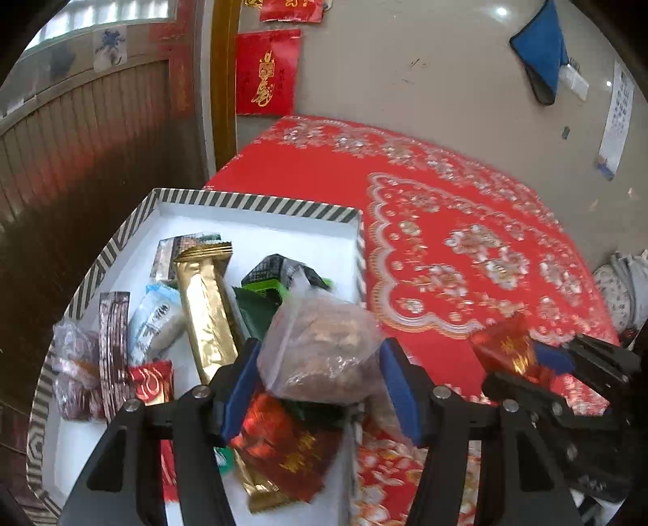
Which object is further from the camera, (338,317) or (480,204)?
(480,204)

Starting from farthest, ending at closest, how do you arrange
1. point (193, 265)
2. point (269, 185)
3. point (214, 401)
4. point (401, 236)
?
point (269, 185)
point (401, 236)
point (193, 265)
point (214, 401)

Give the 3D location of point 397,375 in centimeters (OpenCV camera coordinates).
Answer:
(3.0, 3.8, 8.9)

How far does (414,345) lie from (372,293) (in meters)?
0.058

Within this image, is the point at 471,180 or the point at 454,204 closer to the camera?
the point at 454,204

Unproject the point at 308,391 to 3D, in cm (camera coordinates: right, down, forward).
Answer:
(-0.5, 4.5, 9.2)

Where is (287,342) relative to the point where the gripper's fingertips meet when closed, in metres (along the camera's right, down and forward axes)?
(-0.013, -0.009, -0.034)

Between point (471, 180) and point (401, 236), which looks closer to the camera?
point (401, 236)

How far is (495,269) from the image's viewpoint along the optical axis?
26.2 centimetres

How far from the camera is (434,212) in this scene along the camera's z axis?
317 mm

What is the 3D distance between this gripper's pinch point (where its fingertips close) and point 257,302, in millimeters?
44

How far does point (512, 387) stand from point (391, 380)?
7.1 centimetres

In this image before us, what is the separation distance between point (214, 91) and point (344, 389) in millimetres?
689

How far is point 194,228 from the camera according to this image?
231mm

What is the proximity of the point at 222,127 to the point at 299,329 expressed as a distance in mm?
685

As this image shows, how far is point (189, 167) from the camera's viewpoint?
546mm

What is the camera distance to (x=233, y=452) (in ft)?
0.355

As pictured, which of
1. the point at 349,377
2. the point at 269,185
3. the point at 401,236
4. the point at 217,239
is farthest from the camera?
the point at 269,185

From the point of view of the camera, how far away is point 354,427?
11.4 cm

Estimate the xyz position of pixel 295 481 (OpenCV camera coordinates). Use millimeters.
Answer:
(-13, 105, 96)

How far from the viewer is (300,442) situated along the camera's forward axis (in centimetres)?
10.5

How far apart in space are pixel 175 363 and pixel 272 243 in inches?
5.42

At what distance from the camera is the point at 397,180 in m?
0.360

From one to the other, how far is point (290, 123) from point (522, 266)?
54.9cm

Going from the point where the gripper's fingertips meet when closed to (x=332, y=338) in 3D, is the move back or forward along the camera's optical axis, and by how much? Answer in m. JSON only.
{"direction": "back", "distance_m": 0.027}

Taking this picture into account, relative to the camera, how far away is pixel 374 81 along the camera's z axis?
47.3cm

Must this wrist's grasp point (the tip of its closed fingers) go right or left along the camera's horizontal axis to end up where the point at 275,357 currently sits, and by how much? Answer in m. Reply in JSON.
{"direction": "left", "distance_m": 0.017}
